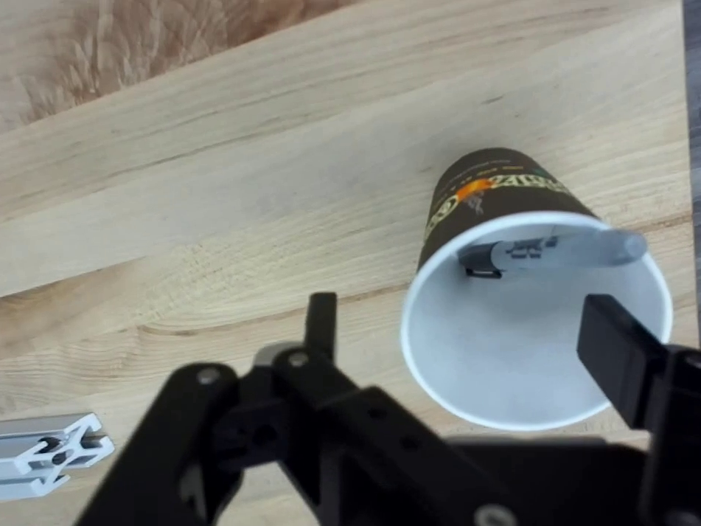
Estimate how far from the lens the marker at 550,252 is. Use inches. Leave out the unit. 6.9
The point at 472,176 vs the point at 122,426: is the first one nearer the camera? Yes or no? Yes.
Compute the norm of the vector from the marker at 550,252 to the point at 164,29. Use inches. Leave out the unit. 7.7
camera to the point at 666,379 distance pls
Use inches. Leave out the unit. 4.5
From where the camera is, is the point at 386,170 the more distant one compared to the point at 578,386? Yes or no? Yes.
